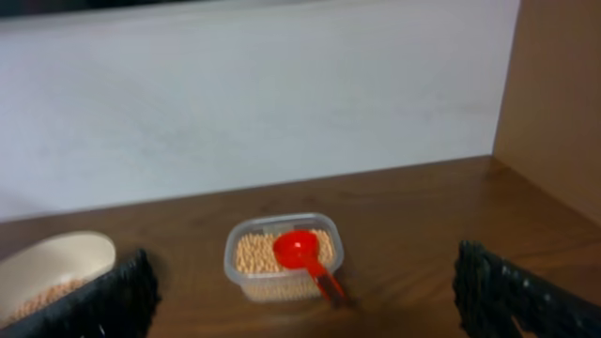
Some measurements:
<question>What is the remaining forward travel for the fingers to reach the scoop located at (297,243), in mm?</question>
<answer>283 millimetres along the approach axis.</answer>
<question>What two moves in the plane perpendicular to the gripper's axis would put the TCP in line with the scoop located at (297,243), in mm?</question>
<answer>Shift 3 millimetres to the left and 211 millimetres down.</answer>
